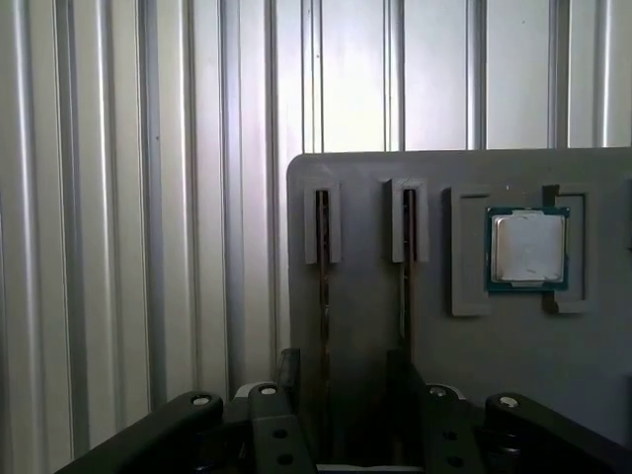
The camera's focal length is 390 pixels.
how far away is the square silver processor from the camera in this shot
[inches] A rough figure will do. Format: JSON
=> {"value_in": 7}
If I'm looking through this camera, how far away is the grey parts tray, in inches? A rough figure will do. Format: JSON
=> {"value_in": 7}
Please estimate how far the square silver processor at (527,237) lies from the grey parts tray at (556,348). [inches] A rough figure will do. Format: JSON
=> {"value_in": 2}
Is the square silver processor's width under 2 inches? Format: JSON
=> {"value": true}
